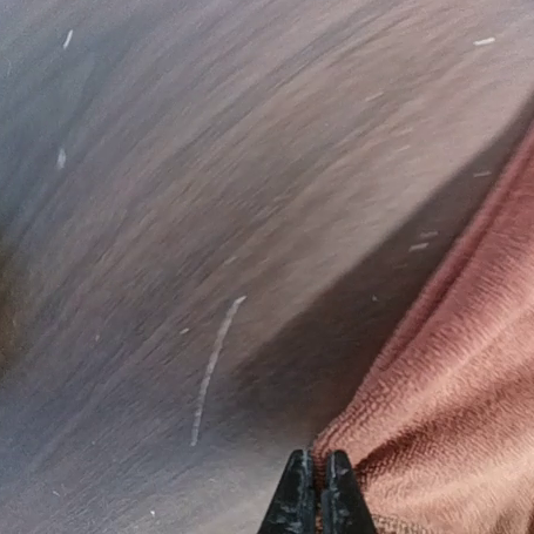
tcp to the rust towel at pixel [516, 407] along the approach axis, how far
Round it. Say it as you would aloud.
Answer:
Two centimetres.
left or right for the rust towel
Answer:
Right.
